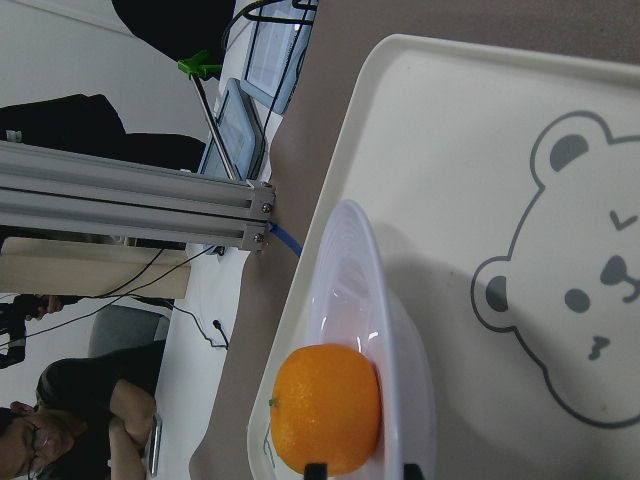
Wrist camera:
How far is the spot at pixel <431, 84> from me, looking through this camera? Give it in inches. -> 10.8 inches, roughly.
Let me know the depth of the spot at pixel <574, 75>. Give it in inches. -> Somewhere near 7.7 inches.
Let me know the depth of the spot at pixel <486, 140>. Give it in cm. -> That's 23.4 centimetres.
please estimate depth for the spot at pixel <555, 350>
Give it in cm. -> Looks like 19.2 centimetres.
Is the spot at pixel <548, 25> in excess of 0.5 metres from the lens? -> nope
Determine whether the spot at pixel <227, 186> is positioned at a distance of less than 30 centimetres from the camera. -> nope
